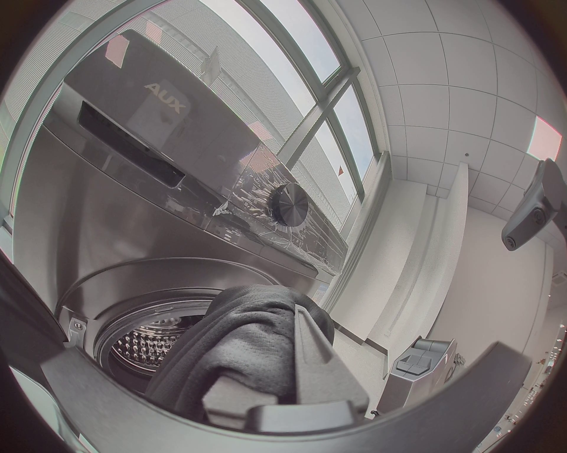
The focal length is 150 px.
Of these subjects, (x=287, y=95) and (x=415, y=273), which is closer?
(x=287, y=95)

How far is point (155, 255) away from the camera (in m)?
0.124

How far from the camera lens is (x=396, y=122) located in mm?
1490

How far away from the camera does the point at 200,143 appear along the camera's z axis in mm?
119

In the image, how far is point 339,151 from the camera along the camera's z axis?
147.7 centimetres

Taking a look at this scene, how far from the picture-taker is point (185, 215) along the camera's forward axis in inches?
5.23

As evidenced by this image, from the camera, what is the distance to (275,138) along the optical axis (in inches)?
41.26

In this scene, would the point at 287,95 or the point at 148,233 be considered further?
the point at 287,95

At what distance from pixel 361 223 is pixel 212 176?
202.5 centimetres

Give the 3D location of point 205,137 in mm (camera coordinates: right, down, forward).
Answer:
(-73, -83, 122)

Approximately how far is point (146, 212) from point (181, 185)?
4.1cm

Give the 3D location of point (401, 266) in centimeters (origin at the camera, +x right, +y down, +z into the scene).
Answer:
(169.4, 58.5, 181.4)

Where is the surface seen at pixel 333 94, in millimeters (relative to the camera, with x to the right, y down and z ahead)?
(455, -1193, 1073)

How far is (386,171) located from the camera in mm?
2068

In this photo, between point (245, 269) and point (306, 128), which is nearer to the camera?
point (245, 269)

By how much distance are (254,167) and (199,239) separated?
0.330ft

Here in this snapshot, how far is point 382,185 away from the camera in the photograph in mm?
2044

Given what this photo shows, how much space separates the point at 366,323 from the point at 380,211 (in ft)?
5.770

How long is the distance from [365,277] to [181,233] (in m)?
2.439

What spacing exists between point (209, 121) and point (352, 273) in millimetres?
2476

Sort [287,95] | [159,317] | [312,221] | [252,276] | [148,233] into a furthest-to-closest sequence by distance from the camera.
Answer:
[287,95] → [312,221] → [252,276] → [159,317] → [148,233]

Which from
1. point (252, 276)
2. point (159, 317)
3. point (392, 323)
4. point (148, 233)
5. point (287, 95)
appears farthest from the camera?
point (392, 323)

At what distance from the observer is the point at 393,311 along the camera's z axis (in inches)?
68.63
